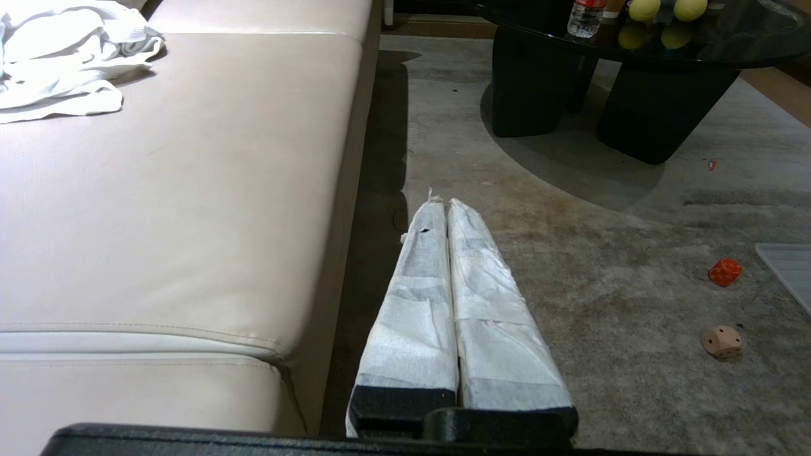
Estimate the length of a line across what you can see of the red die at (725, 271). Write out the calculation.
Physical size ≈ 6.9 cm
Edges: (715, 283), (736, 260)
Size in pixels = √((736 - 715)² + (283 - 260)²) = 31 px
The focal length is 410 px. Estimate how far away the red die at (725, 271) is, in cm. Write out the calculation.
Depth = focal length × physical size / size in pixels = 410 × 6.9 / 31 = 91.3 cm
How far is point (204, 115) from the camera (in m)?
0.601
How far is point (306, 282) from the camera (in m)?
0.424
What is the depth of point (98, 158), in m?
0.524
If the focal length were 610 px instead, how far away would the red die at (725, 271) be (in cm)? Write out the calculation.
Depth = focal length × physical size / size in pixels = 610 × 6.9 / 31 = 135.8 cm
